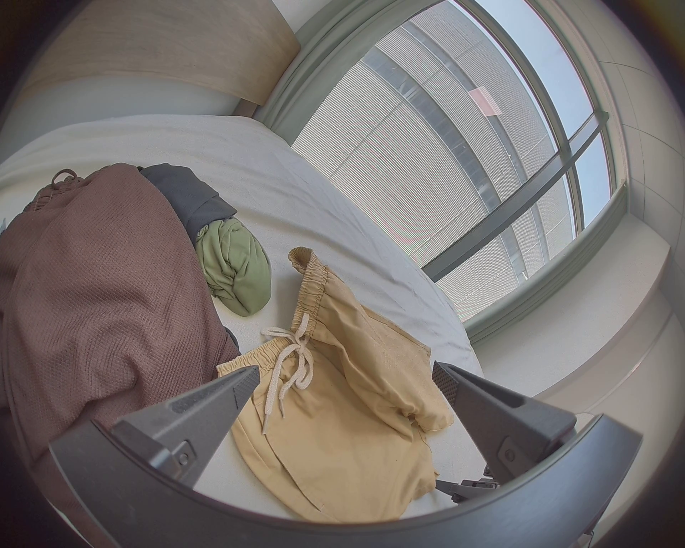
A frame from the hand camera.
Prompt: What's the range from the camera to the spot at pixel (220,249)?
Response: 193 mm

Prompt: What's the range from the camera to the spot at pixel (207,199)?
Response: 203 mm

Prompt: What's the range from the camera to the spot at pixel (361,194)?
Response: 1169 mm

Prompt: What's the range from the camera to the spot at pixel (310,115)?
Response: 787 mm

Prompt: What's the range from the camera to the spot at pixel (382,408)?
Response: 213 mm

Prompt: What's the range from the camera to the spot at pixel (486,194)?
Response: 1066 mm

